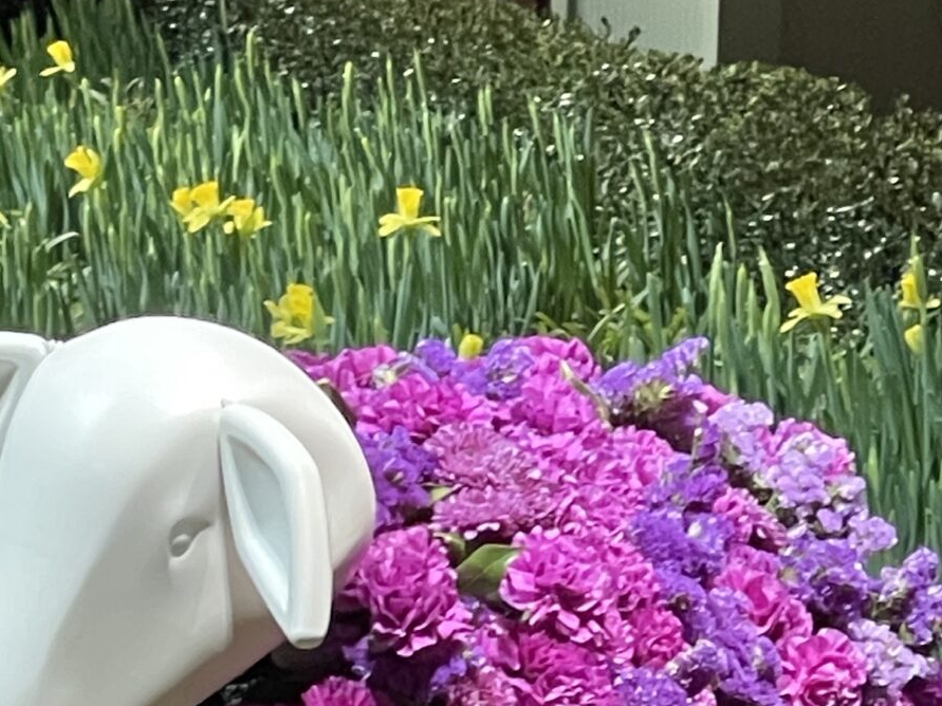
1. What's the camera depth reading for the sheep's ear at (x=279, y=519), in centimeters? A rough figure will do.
143
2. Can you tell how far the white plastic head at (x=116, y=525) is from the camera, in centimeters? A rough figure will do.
145
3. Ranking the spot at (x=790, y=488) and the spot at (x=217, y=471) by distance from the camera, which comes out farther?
spot at (x=790, y=488)
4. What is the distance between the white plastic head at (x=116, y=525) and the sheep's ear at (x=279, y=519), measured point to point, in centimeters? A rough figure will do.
7
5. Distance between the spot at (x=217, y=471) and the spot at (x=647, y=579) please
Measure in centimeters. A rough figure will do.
22
